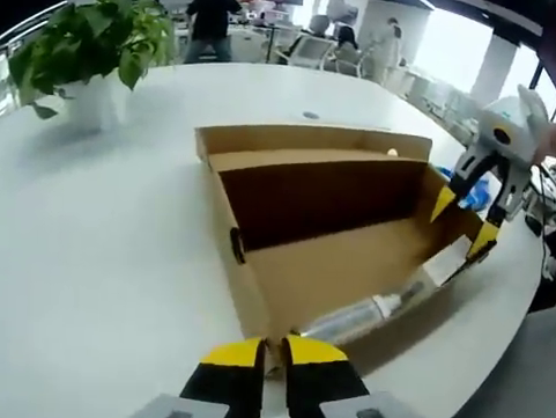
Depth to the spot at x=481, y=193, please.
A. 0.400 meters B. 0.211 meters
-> A
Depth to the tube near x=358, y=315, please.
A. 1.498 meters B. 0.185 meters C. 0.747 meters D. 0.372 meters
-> B
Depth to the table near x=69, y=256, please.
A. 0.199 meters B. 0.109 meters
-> A
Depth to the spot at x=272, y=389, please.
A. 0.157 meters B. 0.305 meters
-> A
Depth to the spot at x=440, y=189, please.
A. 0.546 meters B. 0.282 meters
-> B
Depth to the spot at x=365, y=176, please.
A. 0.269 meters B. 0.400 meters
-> A
